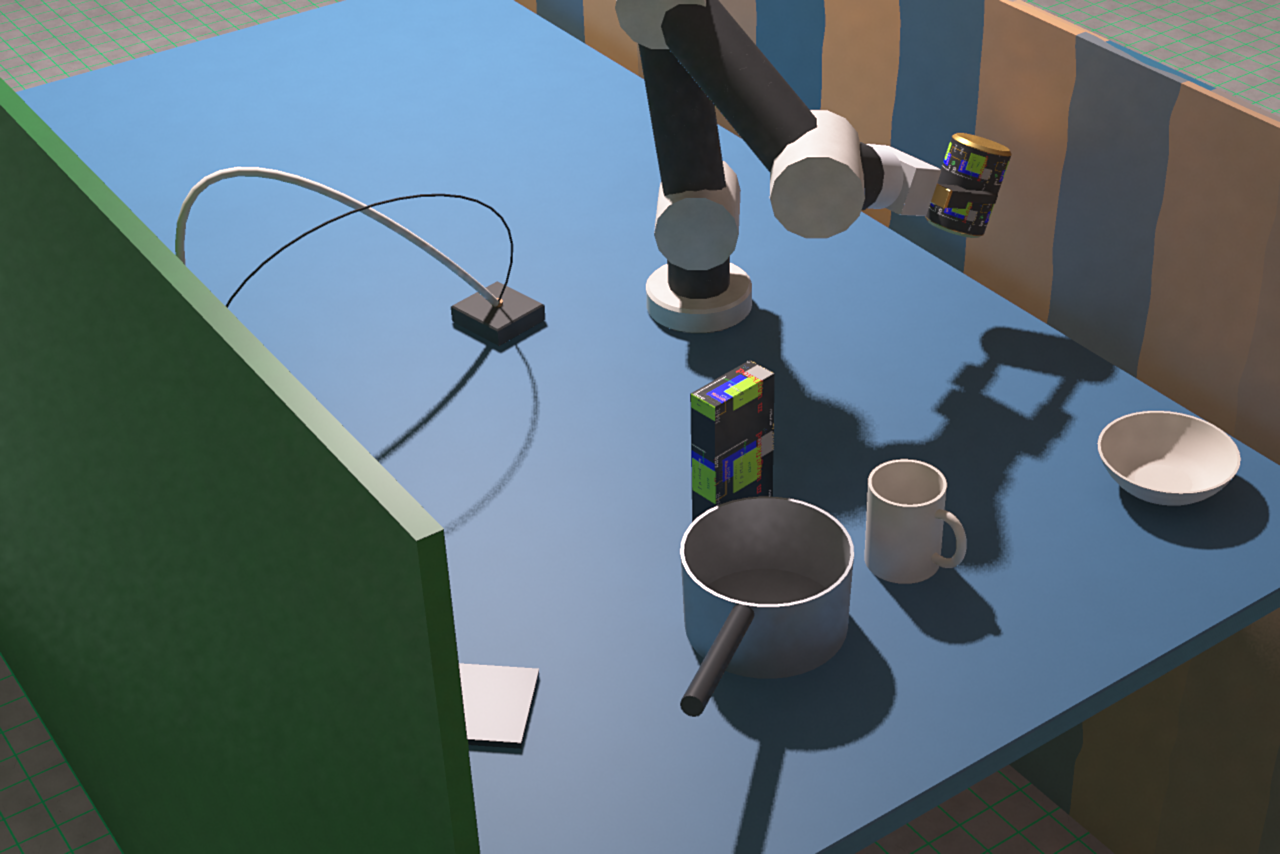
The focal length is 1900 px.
<question>For this image, determine the depth of the can at 973,174.
A: 3.9 feet
B: 7.4 feet</question>
<answer>B</answer>
<question>Depth estimate for the pot at 768,572, please.
A: 6.5 feet
B: 11.8 feet</question>
<answer>A</answer>
<question>12 feet — is the mug at 908,522 closer than that to the camera?
A: No
B: Yes</question>
<answer>B</answer>
<question>Estimate, in the real 3D scene, the distance from the mug at 908,522 to the pot at 768,572.
A: 0.3 feet
B: 0.8 feet
C: 0.5 feet</question>
<answer>C</answer>
